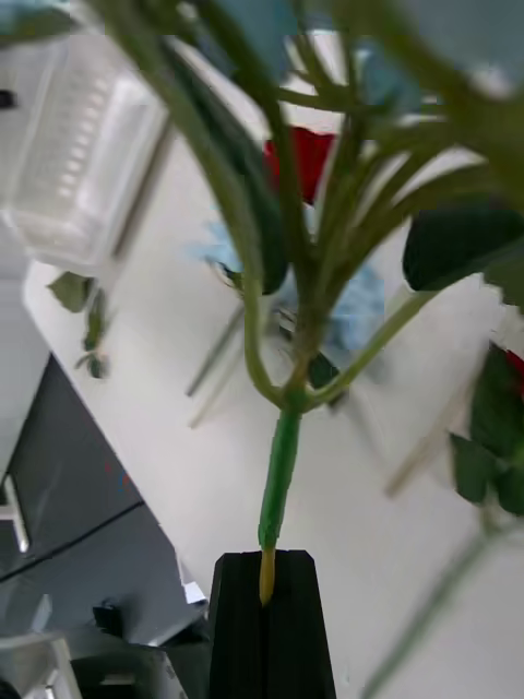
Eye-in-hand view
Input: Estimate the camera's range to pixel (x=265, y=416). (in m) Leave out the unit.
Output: 0.421
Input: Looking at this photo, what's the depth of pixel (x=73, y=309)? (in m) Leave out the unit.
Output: 0.764
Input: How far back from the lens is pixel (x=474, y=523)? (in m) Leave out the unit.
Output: 0.281
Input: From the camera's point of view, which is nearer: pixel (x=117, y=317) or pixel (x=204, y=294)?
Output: pixel (x=204, y=294)
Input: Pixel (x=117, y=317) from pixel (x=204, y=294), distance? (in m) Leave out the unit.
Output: 0.210
